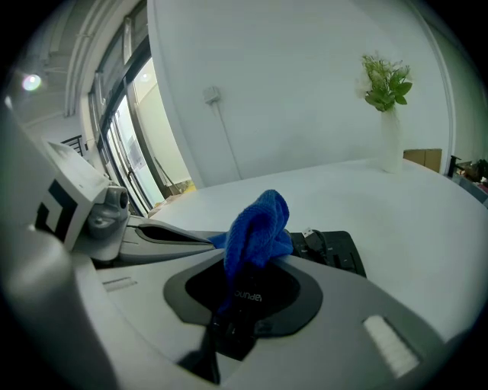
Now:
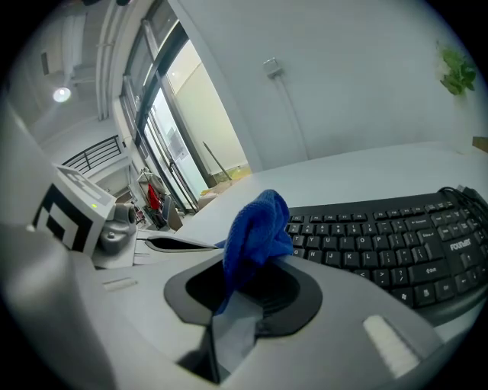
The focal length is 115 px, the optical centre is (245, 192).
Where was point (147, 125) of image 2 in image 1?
[110, 130]
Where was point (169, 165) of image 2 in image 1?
[128, 174]
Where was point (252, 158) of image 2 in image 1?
[194, 175]
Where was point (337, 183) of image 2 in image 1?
[226, 209]
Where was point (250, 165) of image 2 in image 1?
[194, 182]
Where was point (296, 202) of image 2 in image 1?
[190, 224]
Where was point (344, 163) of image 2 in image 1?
[250, 188]
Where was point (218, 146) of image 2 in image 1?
[173, 159]
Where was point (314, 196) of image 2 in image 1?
[204, 220]
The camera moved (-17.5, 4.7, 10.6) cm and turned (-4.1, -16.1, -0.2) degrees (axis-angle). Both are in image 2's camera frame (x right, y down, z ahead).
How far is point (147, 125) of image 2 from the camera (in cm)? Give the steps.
In image 1: (110, 130)
Lens distortion: too large to triangulate
Estimated depth ≈ 174.8 cm
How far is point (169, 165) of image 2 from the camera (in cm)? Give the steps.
In image 1: (128, 174)
Lens distortion: too large to triangulate
Estimated depth ≈ 190.2 cm
